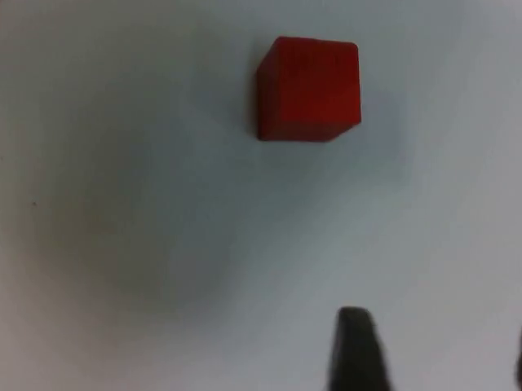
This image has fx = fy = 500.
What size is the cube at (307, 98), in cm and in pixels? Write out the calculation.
Physical size ≈ 6.5 cm
Edge pixels: (307, 38), (307, 141)
Size in the image = 141 - 38 = 103 px
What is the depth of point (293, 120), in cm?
28.1
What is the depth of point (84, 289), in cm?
28.7
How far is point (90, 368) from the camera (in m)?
0.28
